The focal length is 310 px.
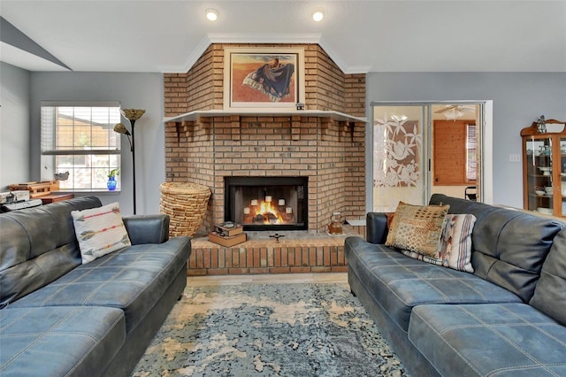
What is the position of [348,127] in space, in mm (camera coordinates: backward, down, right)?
(-4051, -800, 858)

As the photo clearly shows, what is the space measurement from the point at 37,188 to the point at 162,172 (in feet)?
4.65

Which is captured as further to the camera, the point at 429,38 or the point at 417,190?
the point at 417,190

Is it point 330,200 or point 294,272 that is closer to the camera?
point 294,272

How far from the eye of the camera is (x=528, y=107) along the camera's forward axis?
14.0 ft

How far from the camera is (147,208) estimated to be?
4.18 metres

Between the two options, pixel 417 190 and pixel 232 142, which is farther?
pixel 417 190

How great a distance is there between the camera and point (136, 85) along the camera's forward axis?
4098 mm

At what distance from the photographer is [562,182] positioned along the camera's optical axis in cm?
412

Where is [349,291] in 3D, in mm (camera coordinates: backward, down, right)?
(-2553, 857, 556)

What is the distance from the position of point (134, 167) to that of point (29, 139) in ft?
4.65

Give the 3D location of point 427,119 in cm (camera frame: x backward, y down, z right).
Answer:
(-425, -95, 200)

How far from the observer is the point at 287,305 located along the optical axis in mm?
2297

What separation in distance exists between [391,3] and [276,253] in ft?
8.71

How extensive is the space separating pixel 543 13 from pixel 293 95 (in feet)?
8.69

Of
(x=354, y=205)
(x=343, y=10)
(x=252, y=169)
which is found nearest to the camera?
(x=343, y=10)

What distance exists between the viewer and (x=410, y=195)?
428 centimetres

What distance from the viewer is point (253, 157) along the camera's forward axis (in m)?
3.53

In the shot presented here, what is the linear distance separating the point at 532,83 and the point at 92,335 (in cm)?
560

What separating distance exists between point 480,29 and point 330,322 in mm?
3431

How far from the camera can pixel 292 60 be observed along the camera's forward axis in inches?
135

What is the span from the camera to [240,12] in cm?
301

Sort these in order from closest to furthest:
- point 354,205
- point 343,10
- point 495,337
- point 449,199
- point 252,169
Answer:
1. point 495,337
2. point 449,199
3. point 343,10
4. point 252,169
5. point 354,205
